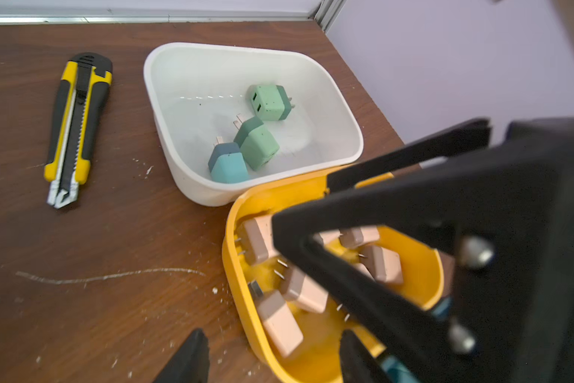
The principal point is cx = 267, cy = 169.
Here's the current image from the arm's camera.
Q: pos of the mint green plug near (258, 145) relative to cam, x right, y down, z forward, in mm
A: (-13, -49, 288)
